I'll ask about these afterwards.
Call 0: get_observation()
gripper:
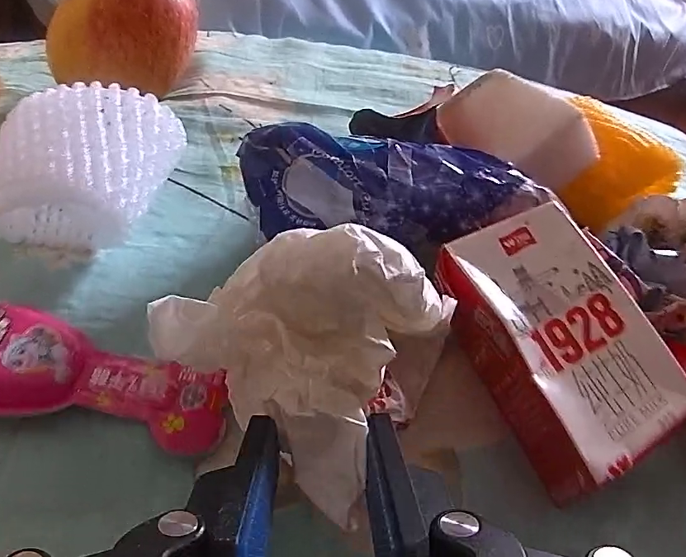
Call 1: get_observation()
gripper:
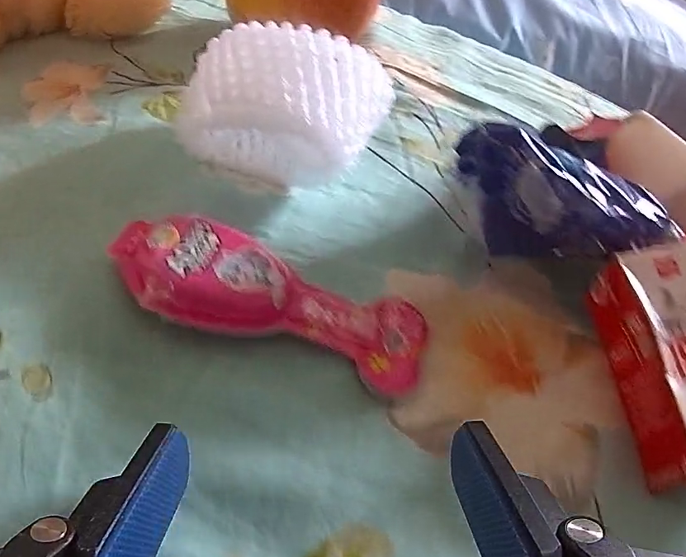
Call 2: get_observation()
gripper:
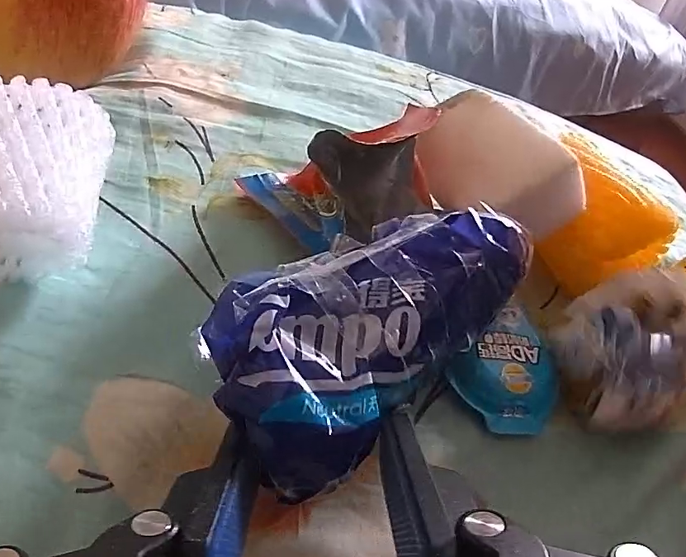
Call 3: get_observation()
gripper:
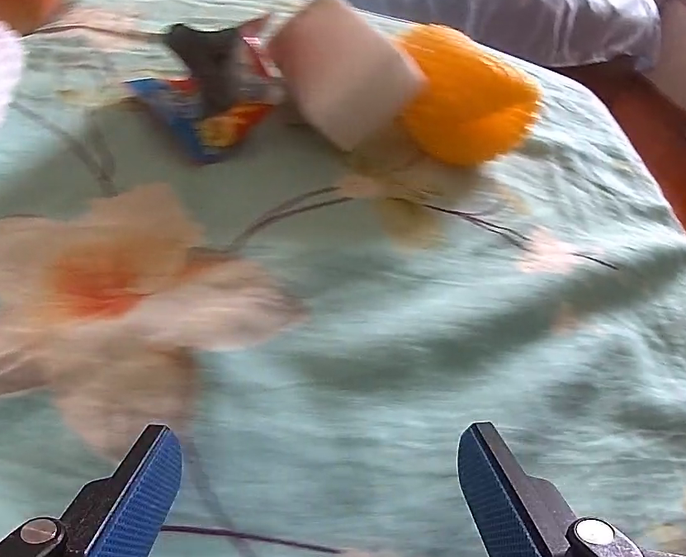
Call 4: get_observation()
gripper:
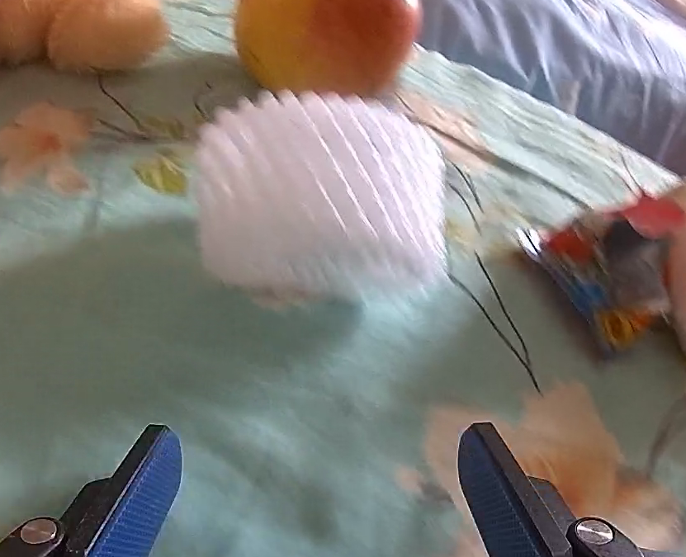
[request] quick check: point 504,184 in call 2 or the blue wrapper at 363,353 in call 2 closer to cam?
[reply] The blue wrapper at 363,353 in call 2, I think.
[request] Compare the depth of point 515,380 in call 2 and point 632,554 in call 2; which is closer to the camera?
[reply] Point 632,554 in call 2 is closest.
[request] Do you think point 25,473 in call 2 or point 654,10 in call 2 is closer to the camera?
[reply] Point 25,473 in call 2 is closer to the camera.
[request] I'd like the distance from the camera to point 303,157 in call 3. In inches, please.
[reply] That's 8.4 in.
